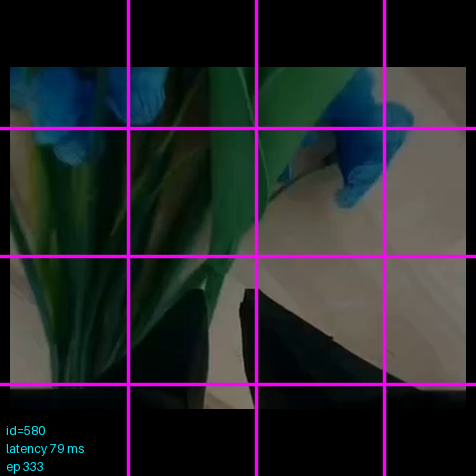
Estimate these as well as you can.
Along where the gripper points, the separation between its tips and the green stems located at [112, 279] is 2 cm.
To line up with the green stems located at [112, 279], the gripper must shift left.
